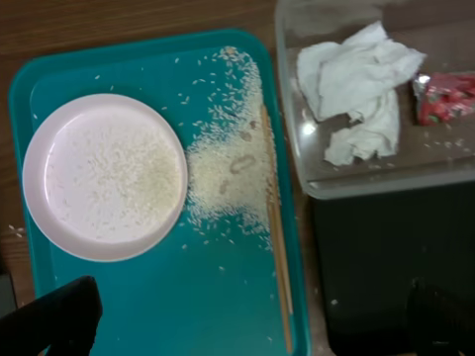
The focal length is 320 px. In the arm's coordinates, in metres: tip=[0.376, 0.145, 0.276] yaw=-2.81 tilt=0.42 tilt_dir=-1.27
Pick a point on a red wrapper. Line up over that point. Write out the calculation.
Red wrapper: pixel (455, 95)
Where the gripper would land: (248, 205)
Offset right in the picture ≈ 0.223 m
Offset up in the picture ≈ 0.124 m
Picture right, in the arm's axes = (cos(yaw), sin(yaw)) = (cos(-2.81), sin(-2.81)) = (-0.946, -0.326)
Picture up, in the arm's axes = (-sin(yaw), cos(yaw)) = (0.326, -0.946)
Move = offset right × picture right + offset up × picture up = 0.223 × (-0.946, -0.326) + 0.124 × (0.326, -0.946) = (-0.171, -0.190) m
Goal = tip + move = (0.376, 0.145) + (-0.171, -0.190) = (0.205, -0.045) m
Distance to move = √((-0.171)² + (-0.190)²) = 0.256 m
Lined up already (within 0.02 m)? 0.256 ≥ 0.02, so no
